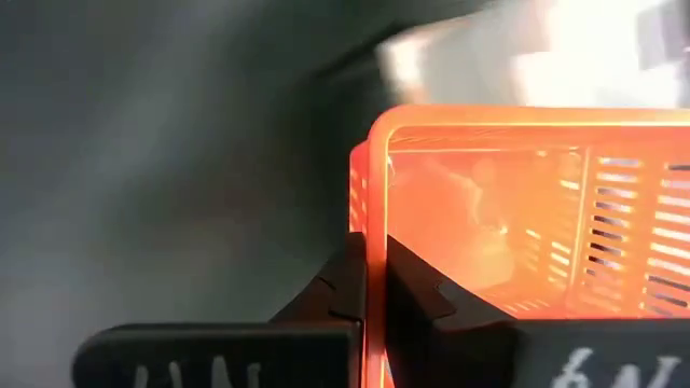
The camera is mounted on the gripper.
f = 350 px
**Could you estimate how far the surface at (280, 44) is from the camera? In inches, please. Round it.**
~14in

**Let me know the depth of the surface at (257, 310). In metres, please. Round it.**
~0.38m

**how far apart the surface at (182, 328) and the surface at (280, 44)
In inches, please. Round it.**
~14in

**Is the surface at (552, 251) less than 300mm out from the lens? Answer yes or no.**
Yes

